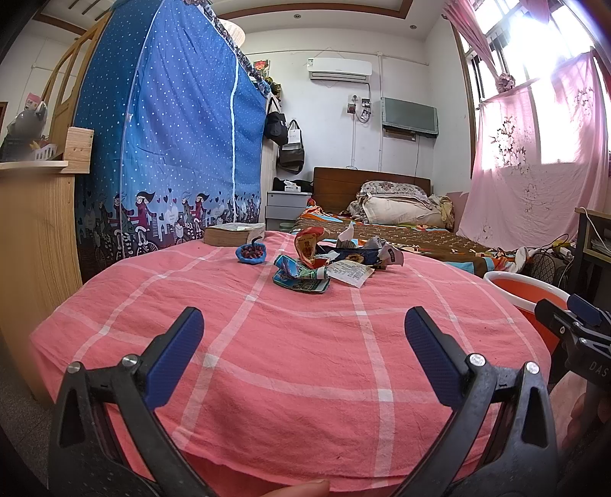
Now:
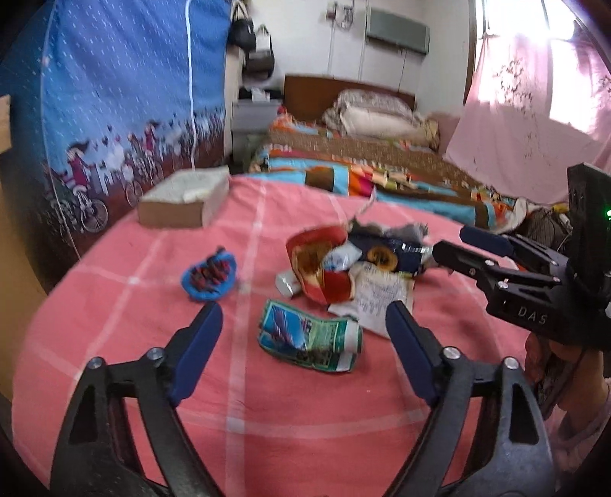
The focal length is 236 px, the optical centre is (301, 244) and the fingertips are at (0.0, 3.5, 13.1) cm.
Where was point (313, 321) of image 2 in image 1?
[303, 268]
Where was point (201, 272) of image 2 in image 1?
[247, 249]
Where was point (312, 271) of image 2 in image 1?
[308, 256]
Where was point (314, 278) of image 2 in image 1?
[309, 261]
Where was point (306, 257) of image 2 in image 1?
[303, 243]
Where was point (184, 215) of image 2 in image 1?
[235, 240]
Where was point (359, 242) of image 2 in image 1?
[341, 251]
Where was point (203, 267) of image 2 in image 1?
[249, 247]
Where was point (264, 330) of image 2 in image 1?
[277, 265]
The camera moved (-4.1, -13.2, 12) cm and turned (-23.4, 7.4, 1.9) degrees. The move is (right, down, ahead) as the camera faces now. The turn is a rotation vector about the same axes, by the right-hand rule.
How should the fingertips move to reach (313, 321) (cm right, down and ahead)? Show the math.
In image 1: (303, 268)
Lens distortion: small
With the camera's turn undone = (303, 268) rotated by (23.4, -7.4, -1.9) degrees = (271, 169)
Parallax in y = 169 − 321 = -152 px
Pixels from centre = 169 − 244 = -75 px
Depth = (focal length × move down − pixels from centre × move ahead) / parallax = (236 × (-13.2) − (-75) × 12) / (-152) = (-3115.2 − (-900)) / (-152) = -2215.2 / (-152) = 14.6 cm
Right of the camera ≈ 0.8 cm
Down from the camera ≈ 5.0 cm
From the fingertips = (right, down, depth) − fingertips = (0.8, 5.0, 14.6) − (0.0, 3.5, 13.1) = (0.8, 1.5, 1.5) cm
Would the fingertips close on that exact spot? no
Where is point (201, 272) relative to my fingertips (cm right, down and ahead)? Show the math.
In image 1: (247, 249)
Lens distortion: small
With the camera's turn undone = (247, 249) rotated by (23.4, -7.4, -1.9) degrees = (206, 148)
Parallax in y = 148 − 272 = -124 px
Pixels from centre = 148 − 244 = -96 px
Depth = (focal length × move down − pixels from centre × move ahead) / parallax = (236 × (-13.2) − (-96) × 12) / (-124) = (-3115.2 − (-1152)) / (-124) = -1963.2 / (-124) = 15.8 cm
Right of the camera ≈ -7.2 cm
Down from the camera ≈ 2.1 cm
From the fingertips = (right, down, depth) − fingertips = (-7.2, 2.1, 15.8) − (0.0, 3.5, 13.1) = (-7.2, -1.4, 2.7) cm
Would the fingertips close on that exact spot? no
